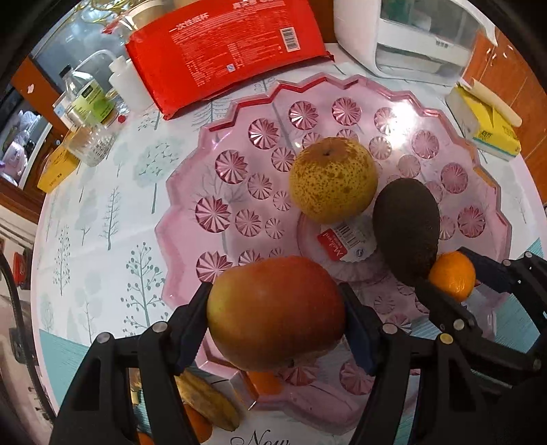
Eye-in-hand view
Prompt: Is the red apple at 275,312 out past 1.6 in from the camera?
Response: yes

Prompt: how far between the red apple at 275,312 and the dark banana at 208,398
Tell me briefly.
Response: Approximately 5.1 in.

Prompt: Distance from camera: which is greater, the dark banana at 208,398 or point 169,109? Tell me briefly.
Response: I'd go with point 169,109.

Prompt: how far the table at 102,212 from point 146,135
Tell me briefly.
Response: It's about 5.5 in.

